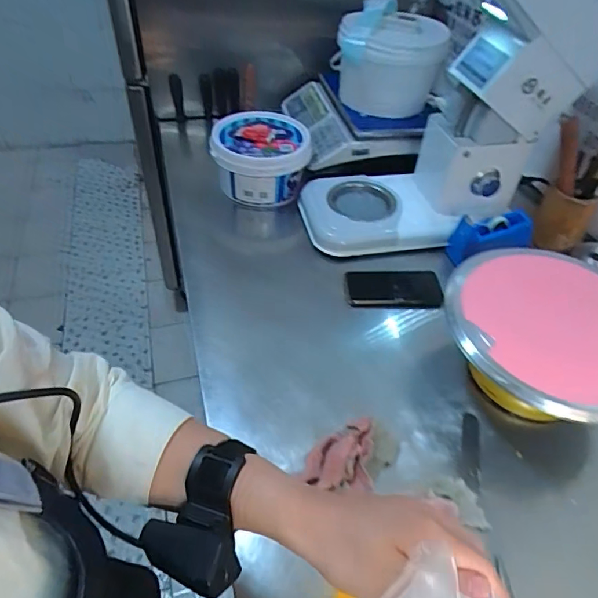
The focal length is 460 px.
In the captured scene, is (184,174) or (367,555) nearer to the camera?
(367,555)

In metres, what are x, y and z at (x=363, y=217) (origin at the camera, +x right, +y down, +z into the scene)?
(0.124, -0.159, 0.900)

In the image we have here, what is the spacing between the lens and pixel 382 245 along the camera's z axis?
0.876 m

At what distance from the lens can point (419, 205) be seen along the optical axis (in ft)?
3.095

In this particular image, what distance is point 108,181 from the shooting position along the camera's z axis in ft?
6.924

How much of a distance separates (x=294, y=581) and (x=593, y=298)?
1.772ft

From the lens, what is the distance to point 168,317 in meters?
1.711

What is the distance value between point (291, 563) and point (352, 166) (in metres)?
0.775

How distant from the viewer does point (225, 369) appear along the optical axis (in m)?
0.706

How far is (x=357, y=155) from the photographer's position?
1.009 meters

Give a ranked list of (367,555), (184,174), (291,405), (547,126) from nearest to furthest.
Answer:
(367,555) < (291,405) < (547,126) < (184,174)

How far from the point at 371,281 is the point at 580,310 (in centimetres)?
32.7

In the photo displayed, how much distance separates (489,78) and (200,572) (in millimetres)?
791

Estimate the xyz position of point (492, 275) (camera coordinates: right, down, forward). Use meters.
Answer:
(0.282, -0.034, 0.674)

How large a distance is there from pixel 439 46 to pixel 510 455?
0.801m

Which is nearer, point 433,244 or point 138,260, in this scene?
point 433,244

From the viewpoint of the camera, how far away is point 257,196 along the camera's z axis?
944 millimetres

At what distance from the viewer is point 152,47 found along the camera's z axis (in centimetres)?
109.3

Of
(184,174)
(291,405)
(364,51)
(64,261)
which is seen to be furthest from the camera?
(64,261)

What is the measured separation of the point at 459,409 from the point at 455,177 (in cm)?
44.1

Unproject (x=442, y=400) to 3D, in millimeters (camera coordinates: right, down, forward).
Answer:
(216, 153, 696)

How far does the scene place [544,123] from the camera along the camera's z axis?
2.660ft
